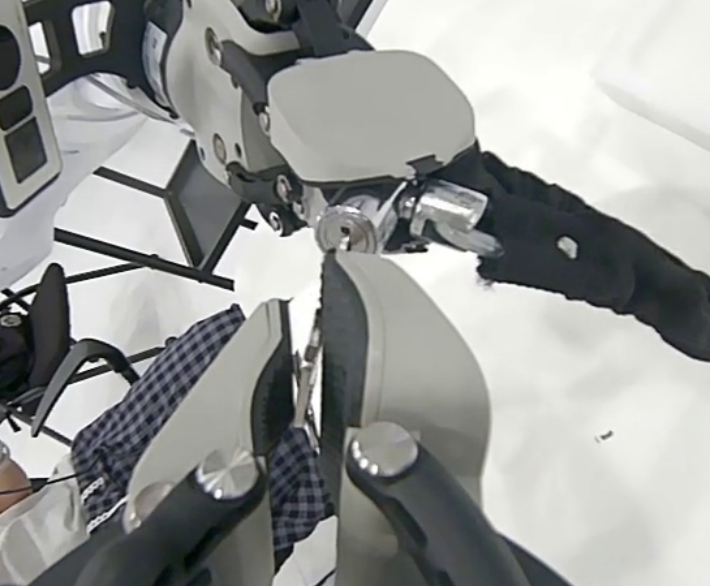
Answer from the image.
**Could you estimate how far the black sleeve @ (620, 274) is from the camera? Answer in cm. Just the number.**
18

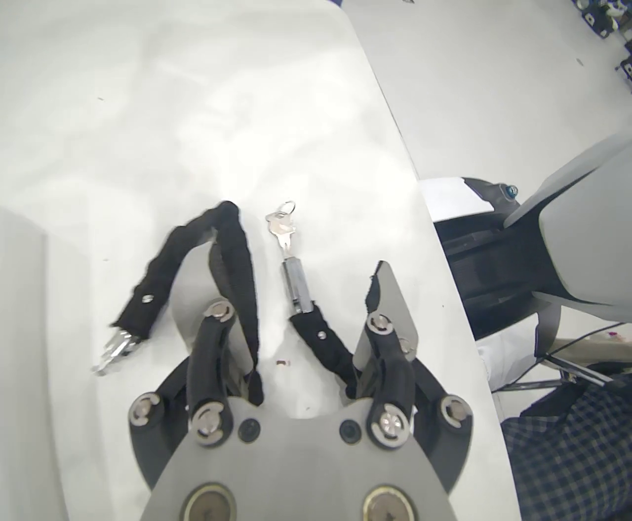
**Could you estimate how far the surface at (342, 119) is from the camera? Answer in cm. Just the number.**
29

